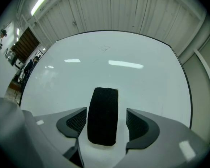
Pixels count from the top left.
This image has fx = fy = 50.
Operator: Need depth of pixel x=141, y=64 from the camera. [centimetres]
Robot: Approx. 14.5 cm
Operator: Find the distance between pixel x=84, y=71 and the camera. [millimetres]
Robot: Approx. 165 mm
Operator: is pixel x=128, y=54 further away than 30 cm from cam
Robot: No
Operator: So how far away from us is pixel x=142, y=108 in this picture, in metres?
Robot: Approx. 0.106 m
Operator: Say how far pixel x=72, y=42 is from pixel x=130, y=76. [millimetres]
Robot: Approx. 381 mm
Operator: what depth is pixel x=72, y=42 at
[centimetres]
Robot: Approx. 26.2 cm
